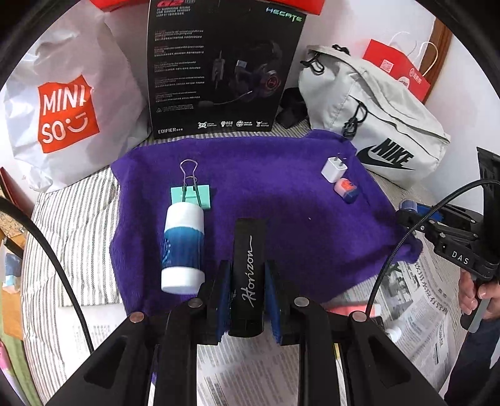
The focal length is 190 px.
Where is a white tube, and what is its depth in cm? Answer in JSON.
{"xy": [183, 247], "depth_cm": 14.2}
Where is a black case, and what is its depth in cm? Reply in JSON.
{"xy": [248, 272], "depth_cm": 11.6}
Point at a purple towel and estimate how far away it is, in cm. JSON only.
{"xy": [266, 187], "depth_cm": 23.7}
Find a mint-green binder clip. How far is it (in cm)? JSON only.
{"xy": [191, 194], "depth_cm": 19.3}
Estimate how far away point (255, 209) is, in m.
0.215
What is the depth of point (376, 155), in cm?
27.7
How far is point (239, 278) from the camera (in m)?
0.113
